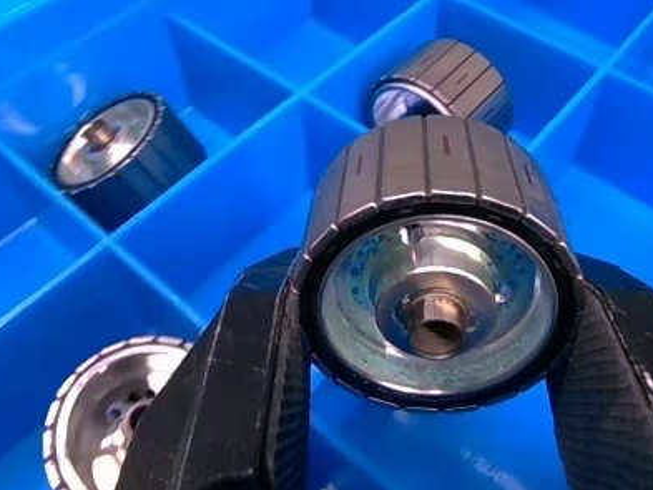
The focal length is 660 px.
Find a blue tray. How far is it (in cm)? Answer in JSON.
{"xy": [238, 4], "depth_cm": 19.0}
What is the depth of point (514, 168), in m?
0.08
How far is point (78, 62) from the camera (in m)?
0.16
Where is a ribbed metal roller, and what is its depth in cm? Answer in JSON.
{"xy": [437, 273], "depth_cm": 7.9}
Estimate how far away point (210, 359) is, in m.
0.07
